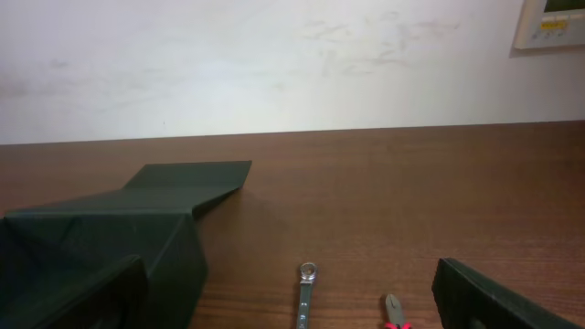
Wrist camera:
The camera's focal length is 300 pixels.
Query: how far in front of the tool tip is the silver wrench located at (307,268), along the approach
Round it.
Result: It's 0.18 meters.
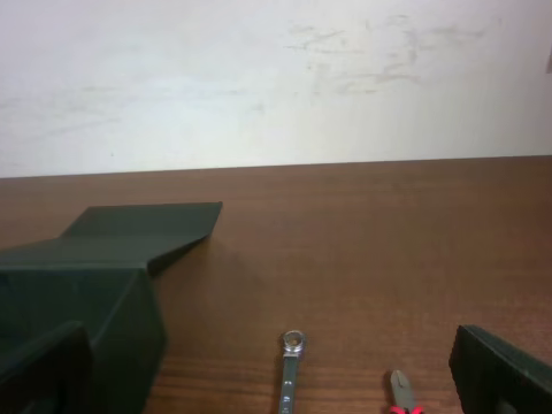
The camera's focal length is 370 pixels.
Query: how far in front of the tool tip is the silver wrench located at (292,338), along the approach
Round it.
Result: It's 0.18 meters.
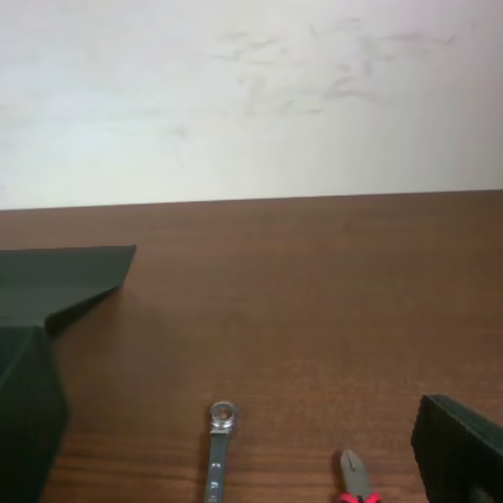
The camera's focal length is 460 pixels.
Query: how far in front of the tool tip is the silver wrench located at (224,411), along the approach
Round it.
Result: It's 0.18 meters.
